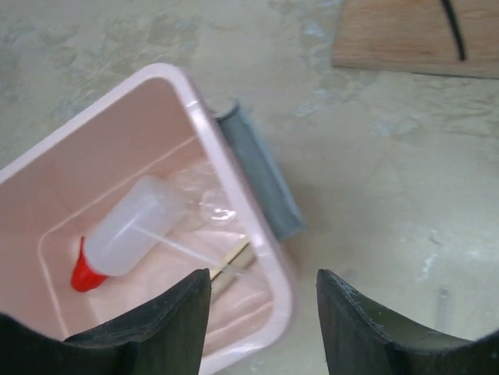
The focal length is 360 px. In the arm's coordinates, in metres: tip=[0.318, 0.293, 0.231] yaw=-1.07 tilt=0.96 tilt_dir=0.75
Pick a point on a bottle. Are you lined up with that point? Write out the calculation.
Bottle: pixel (143, 216)
Where the gripper would land if lowered straight down: (334, 263)
Error right in the image ≈ -0.178 m
Error up in the image ≈ 0.046 m
Image right, in the arm's axes = (cos(yaw), sin(yaw)) = (cos(-1.07), sin(-1.07)) = (0.480, -0.877)
Image up, in the arm's axes = (-sin(yaw), cos(yaw)) = (0.877, 0.480)
Move = error right × image right + error up × image up = -0.178 × (0.480, -0.877) + 0.046 × (0.877, 0.480) = (-0.045, 0.178) m
Goal = tip + move = (0.318, 0.293) + (-0.045, 0.178) = (0.273, 0.471) m
Length of the move = √((-0.045)² + 0.178²) = 0.184 m
Lined up (within 0.02 m)? 0.184 ≥ 0.02, so no
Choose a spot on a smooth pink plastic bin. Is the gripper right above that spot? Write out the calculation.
Smooth pink plastic bin: pixel (1, 240)
Where the gripper would land if lowered straight down: (334, 263)
Error right in the image ≈ -0.315 m
Error up in the image ≈ 0.022 m
Image right, in the arm's axes = (cos(yaw), sin(yaw)) = (cos(-1.07), sin(-1.07)) = (0.480, -0.877)
Image up, in the arm's axes = (-sin(yaw), cos(yaw)) = (0.877, 0.480)
Move = error right × image right + error up × image up = -0.315 × (0.480, -0.877) + 0.022 × (0.877, 0.480) = (-0.132, 0.287) m
Goal = tip + move = (0.318, 0.293) + (-0.132, 0.287) = (0.186, 0.580) m
Length of the move = √((-0.132)² + 0.287²) = 0.316 m
Lined up (within 0.02 m)? 0.316 ≥ 0.02, so no
